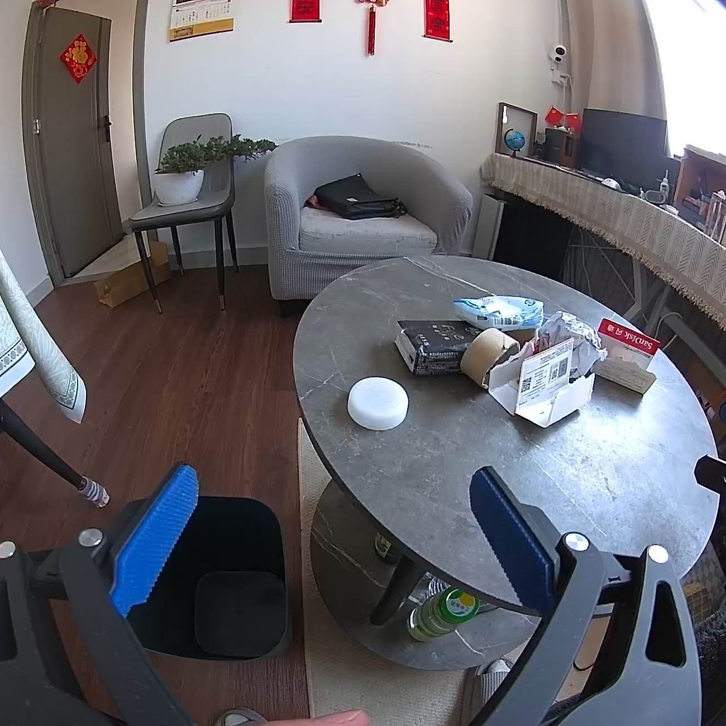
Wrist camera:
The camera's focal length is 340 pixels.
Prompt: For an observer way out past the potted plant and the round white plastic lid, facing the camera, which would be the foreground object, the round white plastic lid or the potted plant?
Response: The potted plant.

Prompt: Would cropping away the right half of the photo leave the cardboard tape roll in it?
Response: No.

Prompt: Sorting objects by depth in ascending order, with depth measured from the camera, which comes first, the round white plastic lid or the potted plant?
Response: The round white plastic lid.

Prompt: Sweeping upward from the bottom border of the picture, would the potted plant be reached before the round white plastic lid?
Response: No.

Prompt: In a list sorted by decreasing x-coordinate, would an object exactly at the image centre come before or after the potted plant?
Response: Before.

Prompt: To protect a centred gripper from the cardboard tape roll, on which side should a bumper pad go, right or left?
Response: Right.

